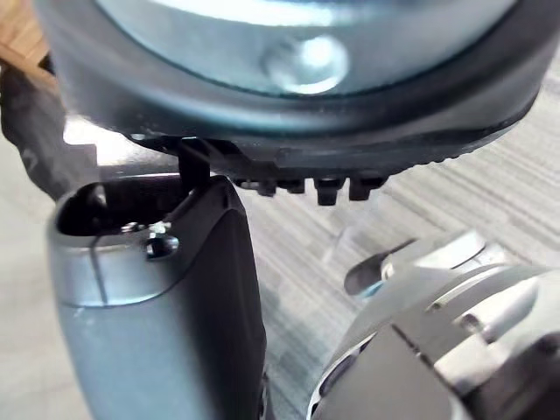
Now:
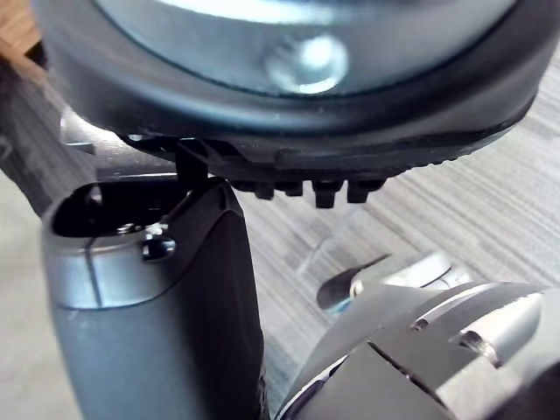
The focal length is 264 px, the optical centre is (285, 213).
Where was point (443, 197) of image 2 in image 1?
[468, 174]
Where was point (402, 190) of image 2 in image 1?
[423, 170]
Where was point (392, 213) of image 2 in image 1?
[415, 194]
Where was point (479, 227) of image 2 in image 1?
[508, 203]
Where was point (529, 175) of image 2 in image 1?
[559, 145]
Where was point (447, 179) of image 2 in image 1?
[472, 156]
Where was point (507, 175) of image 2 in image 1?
[535, 147]
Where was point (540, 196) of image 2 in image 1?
out of view
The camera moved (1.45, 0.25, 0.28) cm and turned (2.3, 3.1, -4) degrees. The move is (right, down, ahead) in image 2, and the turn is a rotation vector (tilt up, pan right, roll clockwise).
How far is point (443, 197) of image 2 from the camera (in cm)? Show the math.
Same point in image 1: (468, 174)
Lens distortion: small
Corrected for the turn = (468, 174) rotated by (-2.3, -3.1, 4) degrees = (449, 198)
Shift in x = 449 - 443 = 6 px, too small to triangulate
Depth by eye ~ 55.8 cm
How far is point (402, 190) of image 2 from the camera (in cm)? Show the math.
Same point in image 1: (423, 170)
Lens distortion: small
Corrected for the turn = (423, 170) rotated by (-2.3, -3.1, 4) degrees = (407, 191)
Shift in x = 407 - 402 = 5 px, too small to triangulate
Depth by eye ~ 57.6 cm
